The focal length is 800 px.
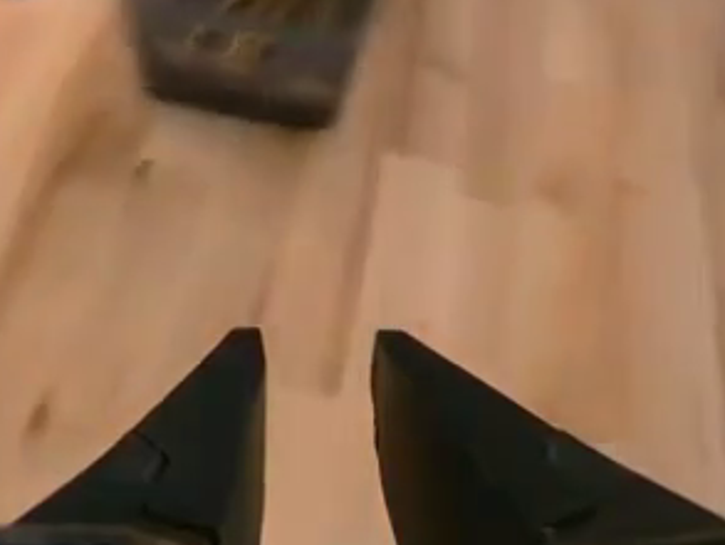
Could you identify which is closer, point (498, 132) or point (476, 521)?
point (476, 521)

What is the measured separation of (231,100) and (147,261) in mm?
107

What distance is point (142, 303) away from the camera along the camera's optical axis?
1.245 feet

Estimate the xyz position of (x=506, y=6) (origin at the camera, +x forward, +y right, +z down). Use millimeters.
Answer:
(547, 95, -179)

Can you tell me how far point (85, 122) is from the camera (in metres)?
0.432

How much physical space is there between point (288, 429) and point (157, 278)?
0.324 feet

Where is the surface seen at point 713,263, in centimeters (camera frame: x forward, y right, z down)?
(45.5, 18.3, -0.6)

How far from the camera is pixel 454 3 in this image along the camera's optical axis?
541 mm

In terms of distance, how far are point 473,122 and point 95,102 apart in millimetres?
222

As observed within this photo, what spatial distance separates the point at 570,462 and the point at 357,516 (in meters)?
0.286

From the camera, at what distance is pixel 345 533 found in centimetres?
34.0

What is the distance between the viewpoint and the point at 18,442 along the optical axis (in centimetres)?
33.2

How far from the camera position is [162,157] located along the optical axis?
0.428 meters

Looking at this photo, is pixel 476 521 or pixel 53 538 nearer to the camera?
pixel 53 538

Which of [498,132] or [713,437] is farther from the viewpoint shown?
[498,132]

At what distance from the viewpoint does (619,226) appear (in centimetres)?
45.8

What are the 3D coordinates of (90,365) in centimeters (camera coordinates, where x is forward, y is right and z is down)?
(35.7, -12.5, 4.3)

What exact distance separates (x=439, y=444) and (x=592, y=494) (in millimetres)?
15

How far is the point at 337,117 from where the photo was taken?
1.498ft

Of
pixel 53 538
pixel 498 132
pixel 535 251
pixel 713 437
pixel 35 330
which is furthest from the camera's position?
pixel 498 132

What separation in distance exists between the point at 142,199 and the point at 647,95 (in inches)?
12.55

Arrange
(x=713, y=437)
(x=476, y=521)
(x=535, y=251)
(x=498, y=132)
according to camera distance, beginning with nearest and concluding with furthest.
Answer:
(x=476, y=521) < (x=713, y=437) < (x=535, y=251) < (x=498, y=132)

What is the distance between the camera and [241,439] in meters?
0.073
